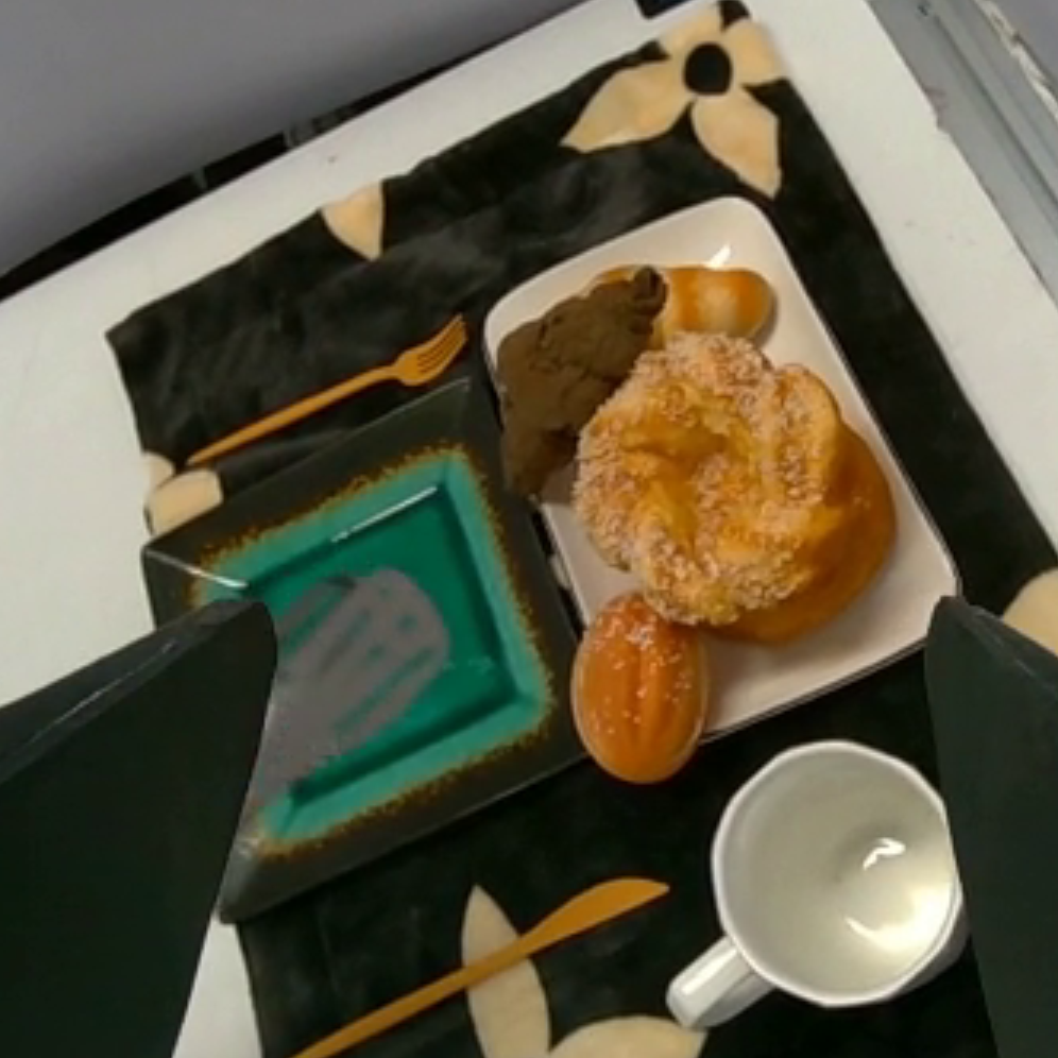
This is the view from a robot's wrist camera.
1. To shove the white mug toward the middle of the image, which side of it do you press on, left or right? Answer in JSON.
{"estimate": "right"}
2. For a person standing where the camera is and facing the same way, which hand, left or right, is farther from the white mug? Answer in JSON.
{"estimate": "left"}
